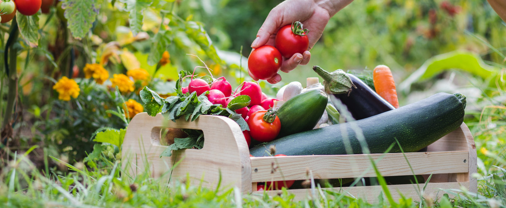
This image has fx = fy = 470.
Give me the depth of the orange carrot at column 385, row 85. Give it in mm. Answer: 884
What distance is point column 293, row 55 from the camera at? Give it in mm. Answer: 767
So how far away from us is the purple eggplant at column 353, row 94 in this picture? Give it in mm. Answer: 792
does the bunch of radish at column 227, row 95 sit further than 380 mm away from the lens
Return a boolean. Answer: True
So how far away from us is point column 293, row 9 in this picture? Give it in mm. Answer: 821
